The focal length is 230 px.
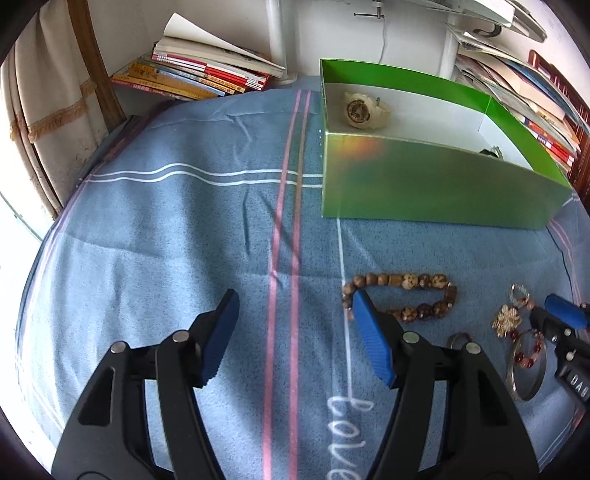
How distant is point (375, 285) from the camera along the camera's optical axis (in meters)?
0.137

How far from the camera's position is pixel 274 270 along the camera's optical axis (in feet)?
0.480

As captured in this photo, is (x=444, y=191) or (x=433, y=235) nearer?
(x=444, y=191)

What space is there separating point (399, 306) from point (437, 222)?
8.2 centimetres

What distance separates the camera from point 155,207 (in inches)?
7.43

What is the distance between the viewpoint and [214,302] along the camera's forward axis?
5.24 inches

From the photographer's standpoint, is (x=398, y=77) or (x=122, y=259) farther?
(x=398, y=77)

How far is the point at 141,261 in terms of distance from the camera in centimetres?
15.5

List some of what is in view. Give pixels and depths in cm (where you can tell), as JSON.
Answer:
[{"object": "cream watch", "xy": [363, 110], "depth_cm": 21.7}, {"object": "brown bead bracelet", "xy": [405, 295]}, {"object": "gold flower brooch", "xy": [508, 320]}, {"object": "green box", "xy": [423, 181], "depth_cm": 12.5}, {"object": "curtain", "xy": [41, 122]}, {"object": "silver bangle", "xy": [525, 373]}]

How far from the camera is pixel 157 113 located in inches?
13.00

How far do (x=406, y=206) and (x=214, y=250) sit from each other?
0.141 meters

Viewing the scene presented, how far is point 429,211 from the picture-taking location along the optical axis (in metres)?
0.148

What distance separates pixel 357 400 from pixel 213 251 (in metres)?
0.135

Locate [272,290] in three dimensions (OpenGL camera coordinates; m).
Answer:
(-0.014, -0.035, -0.139)

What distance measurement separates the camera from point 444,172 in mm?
116

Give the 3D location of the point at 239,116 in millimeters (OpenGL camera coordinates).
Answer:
(-74, 159, -272)

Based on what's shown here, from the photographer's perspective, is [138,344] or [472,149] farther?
[472,149]

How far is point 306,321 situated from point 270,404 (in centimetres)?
5.5
